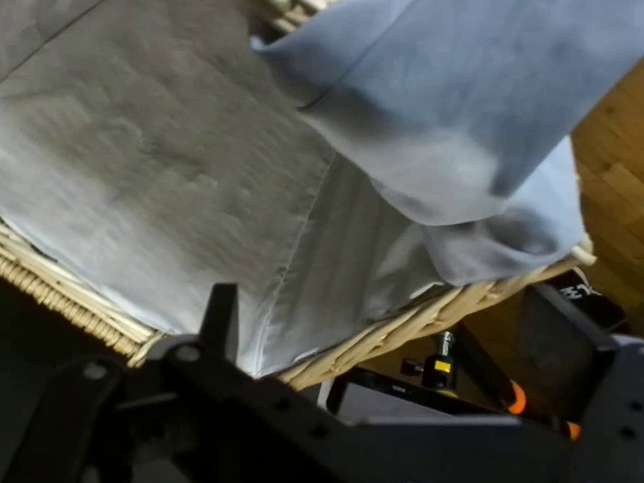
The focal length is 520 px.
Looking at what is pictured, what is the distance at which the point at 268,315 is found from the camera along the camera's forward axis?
0.47 metres

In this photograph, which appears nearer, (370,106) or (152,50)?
(370,106)

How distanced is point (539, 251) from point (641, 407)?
148 mm

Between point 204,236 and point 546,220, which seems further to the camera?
point 204,236

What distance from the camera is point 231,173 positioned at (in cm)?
51.8

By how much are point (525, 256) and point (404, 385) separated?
0.19 m

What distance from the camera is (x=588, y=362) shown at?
0.431ft

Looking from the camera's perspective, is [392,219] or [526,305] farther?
[392,219]

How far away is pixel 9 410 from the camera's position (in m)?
1.47

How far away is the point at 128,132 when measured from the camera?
473 millimetres

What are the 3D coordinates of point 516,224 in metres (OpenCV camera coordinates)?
(0.082, -0.007, 0.231)

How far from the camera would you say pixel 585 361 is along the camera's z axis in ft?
0.43

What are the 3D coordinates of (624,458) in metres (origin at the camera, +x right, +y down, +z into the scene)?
(0.044, 0.032, 0.080)

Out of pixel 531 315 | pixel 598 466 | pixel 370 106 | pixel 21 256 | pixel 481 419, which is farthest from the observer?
pixel 21 256

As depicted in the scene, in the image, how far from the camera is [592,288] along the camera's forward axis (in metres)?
1.73

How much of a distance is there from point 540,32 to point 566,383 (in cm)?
11.8

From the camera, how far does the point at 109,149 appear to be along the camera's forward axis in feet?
1.50

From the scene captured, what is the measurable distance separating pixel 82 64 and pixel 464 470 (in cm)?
49.0

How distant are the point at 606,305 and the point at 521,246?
5.395 feet

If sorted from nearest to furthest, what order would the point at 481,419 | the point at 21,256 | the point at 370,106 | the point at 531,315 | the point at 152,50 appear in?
the point at 481,419 → the point at 531,315 → the point at 370,106 → the point at 21,256 → the point at 152,50

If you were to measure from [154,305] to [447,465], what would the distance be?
1.211ft

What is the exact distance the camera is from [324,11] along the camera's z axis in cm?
19.4

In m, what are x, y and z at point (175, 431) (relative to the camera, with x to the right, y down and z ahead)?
(-0.033, 0.042, 0.113)
